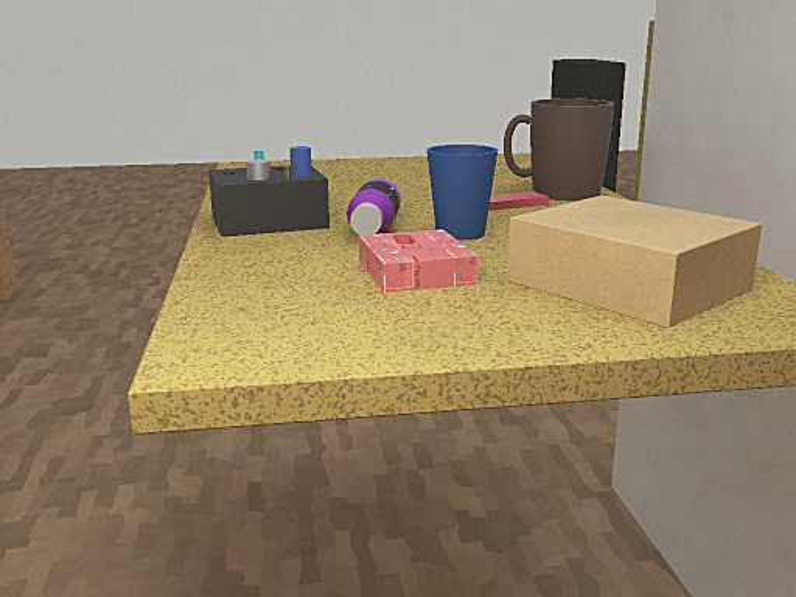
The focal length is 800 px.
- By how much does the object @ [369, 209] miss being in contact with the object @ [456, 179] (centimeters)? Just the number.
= 3.8
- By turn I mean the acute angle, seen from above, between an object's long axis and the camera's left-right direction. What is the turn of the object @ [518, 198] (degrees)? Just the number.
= 22
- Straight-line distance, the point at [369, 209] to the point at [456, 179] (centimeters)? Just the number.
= 8.7
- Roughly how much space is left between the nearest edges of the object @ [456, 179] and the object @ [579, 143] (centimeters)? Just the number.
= 16.1
